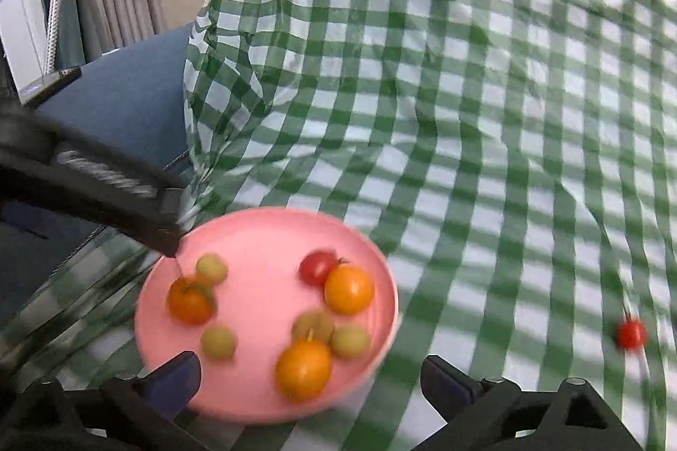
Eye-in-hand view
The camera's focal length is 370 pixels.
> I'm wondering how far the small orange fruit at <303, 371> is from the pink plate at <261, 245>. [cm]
14.0 centimeters.
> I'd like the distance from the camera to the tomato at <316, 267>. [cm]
28.8 centimeters.
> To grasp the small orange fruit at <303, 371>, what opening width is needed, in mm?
35 millimeters.
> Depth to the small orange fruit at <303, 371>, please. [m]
0.220 meters.
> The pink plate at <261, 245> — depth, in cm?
32.4 centimeters.
